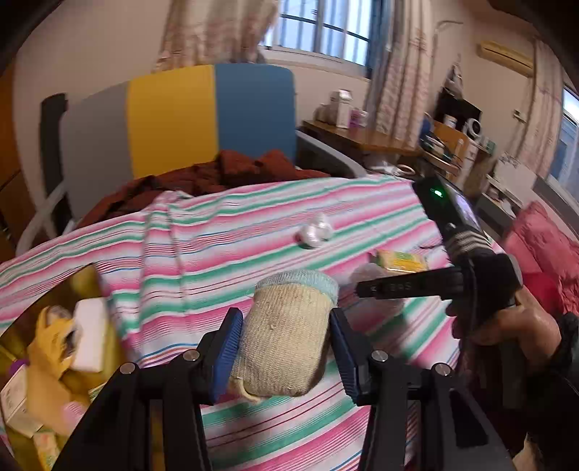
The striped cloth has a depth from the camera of 11.5 inches.
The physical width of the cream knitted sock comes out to 1.7 inches.
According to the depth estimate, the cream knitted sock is 3.6 inches from the camera.
